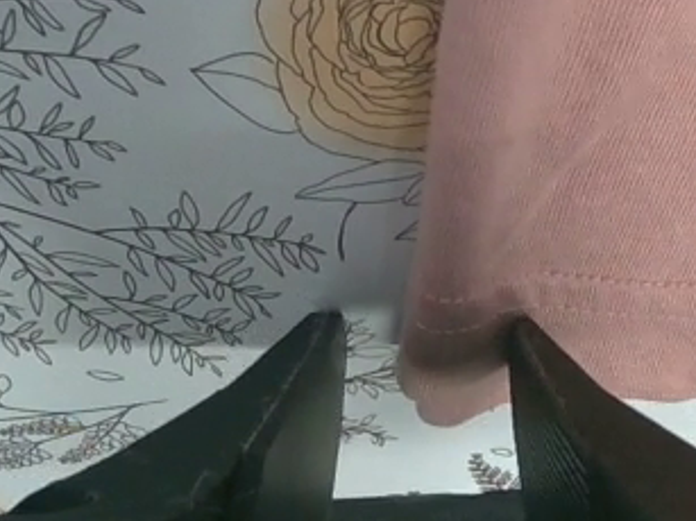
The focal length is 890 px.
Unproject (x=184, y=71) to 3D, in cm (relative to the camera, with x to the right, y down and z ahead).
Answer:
(-2.0, -2.4, 11.4)

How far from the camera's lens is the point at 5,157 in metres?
0.123

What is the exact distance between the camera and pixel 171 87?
0.379 ft

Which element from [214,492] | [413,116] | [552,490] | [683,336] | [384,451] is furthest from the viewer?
[384,451]

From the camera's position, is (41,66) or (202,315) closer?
(41,66)

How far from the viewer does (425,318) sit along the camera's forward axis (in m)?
0.139

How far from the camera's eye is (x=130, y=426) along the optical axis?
6.67 inches

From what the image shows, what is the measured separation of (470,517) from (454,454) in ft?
0.093

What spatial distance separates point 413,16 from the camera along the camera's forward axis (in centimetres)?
10.9

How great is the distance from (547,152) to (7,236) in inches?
3.09

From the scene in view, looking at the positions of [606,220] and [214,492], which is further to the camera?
[606,220]

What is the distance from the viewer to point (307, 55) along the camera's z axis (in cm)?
11.3

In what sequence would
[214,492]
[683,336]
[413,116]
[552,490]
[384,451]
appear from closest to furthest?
[214,492]
[552,490]
[413,116]
[683,336]
[384,451]

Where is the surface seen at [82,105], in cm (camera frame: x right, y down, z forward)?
(-3.4, -2.0, 11.7)

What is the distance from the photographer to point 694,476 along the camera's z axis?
0.259 ft

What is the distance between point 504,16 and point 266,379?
0.174ft

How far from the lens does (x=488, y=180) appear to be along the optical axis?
0.120m

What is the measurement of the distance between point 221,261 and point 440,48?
1.98 inches

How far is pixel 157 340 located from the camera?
0.152 metres

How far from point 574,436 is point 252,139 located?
0.059m

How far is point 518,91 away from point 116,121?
5.3cm

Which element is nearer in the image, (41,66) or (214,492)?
(214,492)

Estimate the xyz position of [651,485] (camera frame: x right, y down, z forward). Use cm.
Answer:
(2.7, 2.0, 7.7)
